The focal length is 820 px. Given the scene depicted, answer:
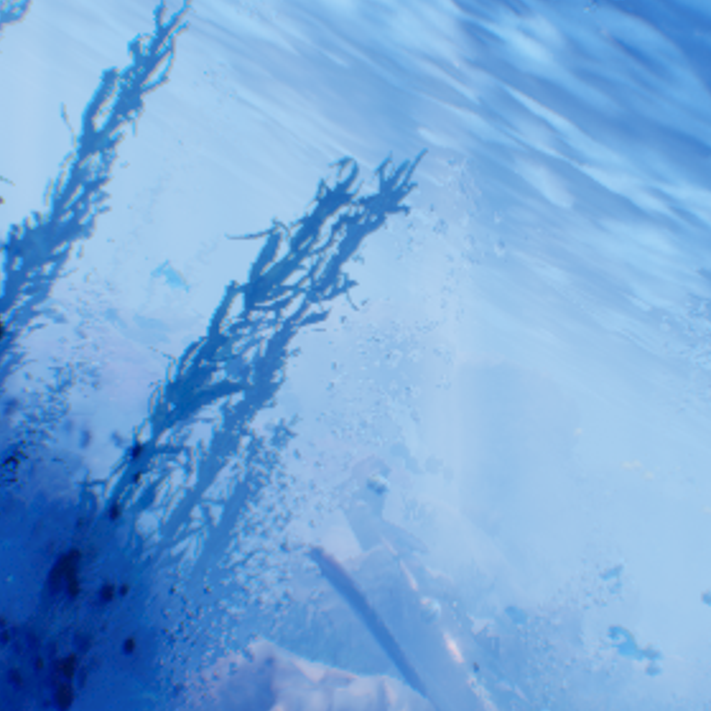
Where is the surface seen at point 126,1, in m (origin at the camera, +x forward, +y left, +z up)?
(29.71, 7.70, 12.39)

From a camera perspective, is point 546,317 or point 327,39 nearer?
point 327,39

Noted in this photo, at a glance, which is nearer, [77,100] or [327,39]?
[327,39]

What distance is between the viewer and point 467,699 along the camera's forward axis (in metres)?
17.4

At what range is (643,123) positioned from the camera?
15688 mm

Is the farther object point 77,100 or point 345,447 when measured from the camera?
point 77,100

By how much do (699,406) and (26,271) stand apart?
39387 millimetres

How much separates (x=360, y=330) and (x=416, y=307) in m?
7.85

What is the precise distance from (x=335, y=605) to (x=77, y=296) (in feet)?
90.7

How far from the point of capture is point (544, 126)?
18734 millimetres

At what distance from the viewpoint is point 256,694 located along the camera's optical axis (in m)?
11.8

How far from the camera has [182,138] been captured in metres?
55.0

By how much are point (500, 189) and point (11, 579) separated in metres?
18.3

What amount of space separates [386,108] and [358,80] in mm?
1369

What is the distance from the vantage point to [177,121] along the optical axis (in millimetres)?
49024

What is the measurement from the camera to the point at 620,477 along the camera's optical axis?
50.7 meters

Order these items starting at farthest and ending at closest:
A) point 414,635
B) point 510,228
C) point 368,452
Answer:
1. point 368,452
2. point 510,228
3. point 414,635

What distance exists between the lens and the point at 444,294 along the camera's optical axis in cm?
5668

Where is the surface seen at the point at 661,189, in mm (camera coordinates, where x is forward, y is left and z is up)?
(18256, -7259, 3911)

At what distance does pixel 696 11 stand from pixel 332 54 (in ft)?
42.3

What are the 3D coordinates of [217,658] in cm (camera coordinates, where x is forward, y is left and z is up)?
(1451, 221, -516)

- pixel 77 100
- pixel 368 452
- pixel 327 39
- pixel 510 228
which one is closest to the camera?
pixel 327 39

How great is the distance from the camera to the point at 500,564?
3228cm
